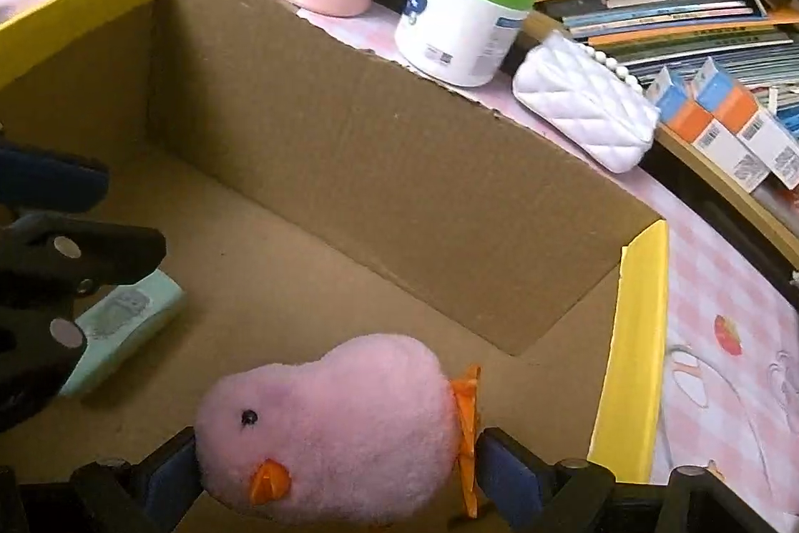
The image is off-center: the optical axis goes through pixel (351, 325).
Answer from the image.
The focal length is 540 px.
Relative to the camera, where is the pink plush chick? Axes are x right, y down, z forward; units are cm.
(-0.2, 2.6, 11.5)

